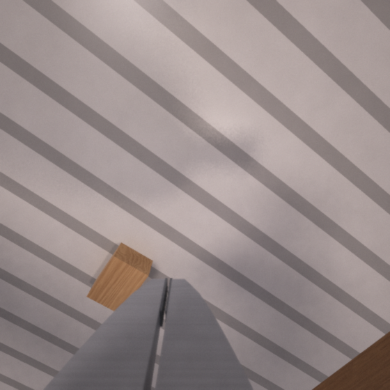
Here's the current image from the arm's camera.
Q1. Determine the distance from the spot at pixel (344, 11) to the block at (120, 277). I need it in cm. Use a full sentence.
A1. The real-world distance between the spot at pixel (344, 11) and the block at (120, 277) is approximately 27.5 centimetres.

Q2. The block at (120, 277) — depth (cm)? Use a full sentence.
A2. From the lens, the block at (120, 277) is about 24.9 centimetres away.

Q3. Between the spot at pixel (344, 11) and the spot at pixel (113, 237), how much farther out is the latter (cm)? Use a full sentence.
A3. The extra depth of the spot at pixel (113, 237) over the spot at pixel (344, 11) is 6.7 centimetres.

